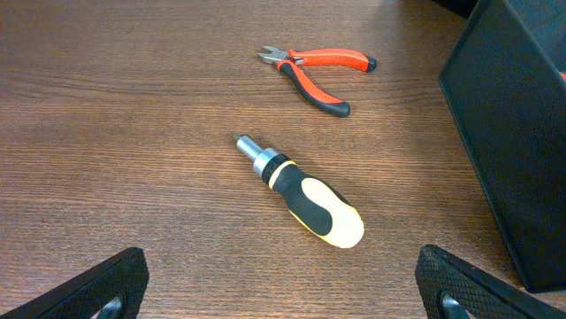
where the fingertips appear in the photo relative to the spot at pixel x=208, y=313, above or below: above
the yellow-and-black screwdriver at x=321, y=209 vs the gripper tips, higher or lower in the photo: higher
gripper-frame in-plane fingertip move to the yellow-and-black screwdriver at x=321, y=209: 0.023 metres right and 0.030 metres down
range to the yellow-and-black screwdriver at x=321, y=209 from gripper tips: 0.081 metres
